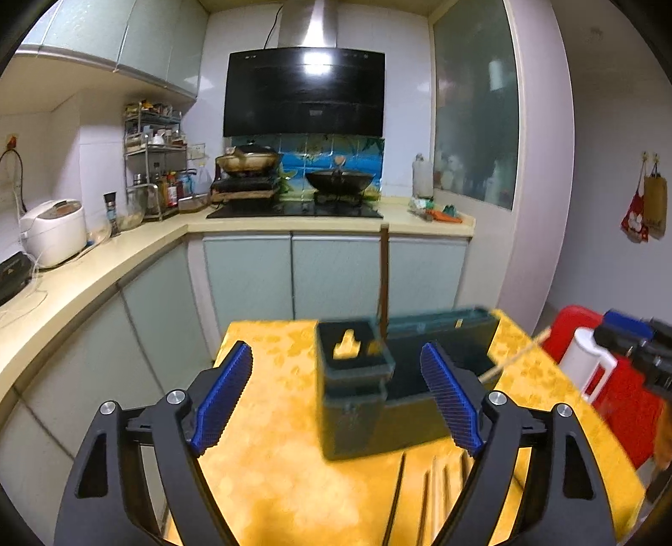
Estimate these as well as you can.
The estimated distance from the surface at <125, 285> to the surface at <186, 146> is 101.1 cm.
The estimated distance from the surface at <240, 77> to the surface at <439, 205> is 129.7 cm.
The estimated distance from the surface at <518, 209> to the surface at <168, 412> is 96.7 cm.
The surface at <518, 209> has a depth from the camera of 70.9 cm.
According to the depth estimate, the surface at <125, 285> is 55.3 cm from the camera.
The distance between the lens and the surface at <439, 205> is 132.1 cm.
